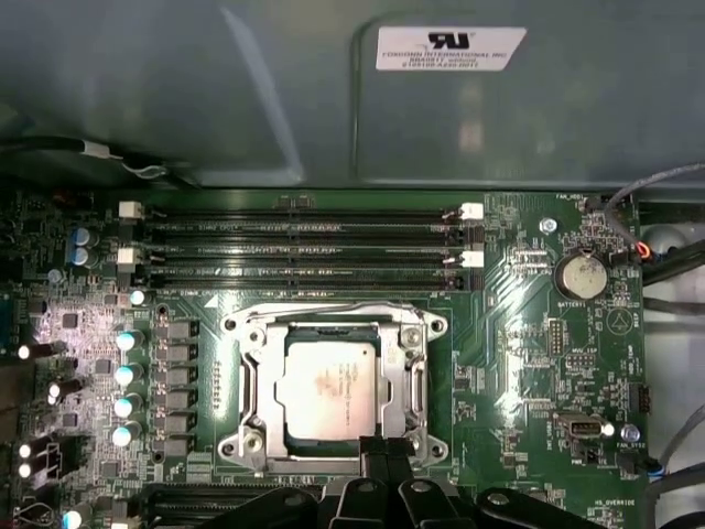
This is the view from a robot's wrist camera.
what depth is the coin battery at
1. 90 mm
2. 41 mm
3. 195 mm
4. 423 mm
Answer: 3.
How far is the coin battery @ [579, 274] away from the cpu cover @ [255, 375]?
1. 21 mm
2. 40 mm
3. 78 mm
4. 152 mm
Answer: 4.
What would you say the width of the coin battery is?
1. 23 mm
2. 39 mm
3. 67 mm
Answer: 1.
